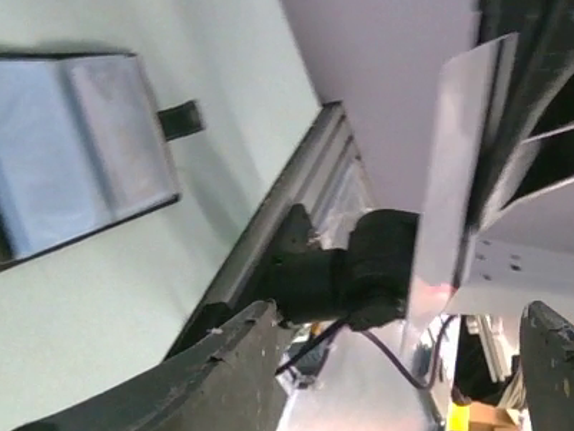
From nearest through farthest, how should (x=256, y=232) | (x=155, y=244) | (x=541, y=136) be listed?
(x=541, y=136), (x=155, y=244), (x=256, y=232)

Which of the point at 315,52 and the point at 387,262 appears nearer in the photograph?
the point at 387,262

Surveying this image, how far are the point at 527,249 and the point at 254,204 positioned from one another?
0.241m

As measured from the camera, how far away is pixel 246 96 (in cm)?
58.1

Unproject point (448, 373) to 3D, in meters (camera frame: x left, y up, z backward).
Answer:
(-0.286, -0.280, -1.054)

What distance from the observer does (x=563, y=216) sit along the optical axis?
2.567 ft

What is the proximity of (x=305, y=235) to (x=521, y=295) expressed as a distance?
236mm

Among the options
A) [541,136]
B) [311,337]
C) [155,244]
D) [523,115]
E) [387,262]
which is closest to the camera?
[523,115]

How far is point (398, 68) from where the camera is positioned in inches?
28.84

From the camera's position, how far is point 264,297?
527 mm

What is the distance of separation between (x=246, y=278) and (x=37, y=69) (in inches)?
8.68

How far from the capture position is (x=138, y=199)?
0.414 meters

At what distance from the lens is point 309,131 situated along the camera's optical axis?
705 millimetres

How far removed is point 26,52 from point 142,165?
0.092m

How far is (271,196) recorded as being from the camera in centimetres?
59.1

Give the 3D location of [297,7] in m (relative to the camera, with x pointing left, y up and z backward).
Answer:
(-0.014, 0.231, -0.702)

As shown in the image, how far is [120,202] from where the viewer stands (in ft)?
1.311

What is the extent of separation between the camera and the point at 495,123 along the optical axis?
0.188 m

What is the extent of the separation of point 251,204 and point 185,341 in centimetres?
15.2

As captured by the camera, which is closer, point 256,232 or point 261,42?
point 256,232

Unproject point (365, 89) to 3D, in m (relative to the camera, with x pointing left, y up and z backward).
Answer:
(-0.099, 0.155, -0.762)

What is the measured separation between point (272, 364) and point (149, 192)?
300 millimetres

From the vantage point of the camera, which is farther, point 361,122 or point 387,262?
point 361,122
